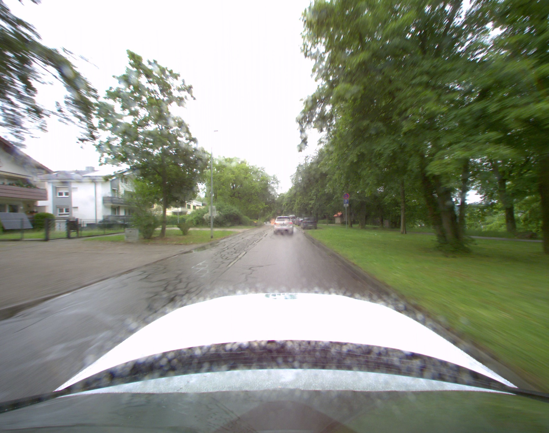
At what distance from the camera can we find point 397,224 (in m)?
31.8

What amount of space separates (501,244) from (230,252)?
15.1 m

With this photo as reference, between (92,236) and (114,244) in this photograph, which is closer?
(114,244)

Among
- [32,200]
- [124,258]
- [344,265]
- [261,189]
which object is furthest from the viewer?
[261,189]

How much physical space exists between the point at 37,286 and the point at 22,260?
13.1ft

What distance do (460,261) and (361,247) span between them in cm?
327

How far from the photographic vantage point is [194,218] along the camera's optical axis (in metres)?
32.4

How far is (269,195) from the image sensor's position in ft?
151

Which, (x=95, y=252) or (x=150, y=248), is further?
(x=150, y=248)

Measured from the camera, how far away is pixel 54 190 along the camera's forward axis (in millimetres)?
29168

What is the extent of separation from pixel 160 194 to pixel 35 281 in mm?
11325

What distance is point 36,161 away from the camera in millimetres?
22672

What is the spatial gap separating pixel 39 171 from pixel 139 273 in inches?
1179

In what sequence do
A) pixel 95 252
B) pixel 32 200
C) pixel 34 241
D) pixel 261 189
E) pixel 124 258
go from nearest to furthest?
pixel 124 258, pixel 95 252, pixel 34 241, pixel 32 200, pixel 261 189

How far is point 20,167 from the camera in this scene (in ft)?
73.3

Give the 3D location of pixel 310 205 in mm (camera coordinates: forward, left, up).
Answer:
(47708, -7499, 2213)

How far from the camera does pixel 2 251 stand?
9.02 meters

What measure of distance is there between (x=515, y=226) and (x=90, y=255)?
30105 mm

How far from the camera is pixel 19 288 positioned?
4.93m

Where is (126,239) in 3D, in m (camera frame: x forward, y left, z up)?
(13.09, 9.64, -1.55)

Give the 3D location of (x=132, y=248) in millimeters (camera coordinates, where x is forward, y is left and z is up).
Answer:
(11084, 7850, -1777)

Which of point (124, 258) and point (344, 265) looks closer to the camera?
point (344, 265)

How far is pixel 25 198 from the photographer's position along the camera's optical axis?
21.4 m
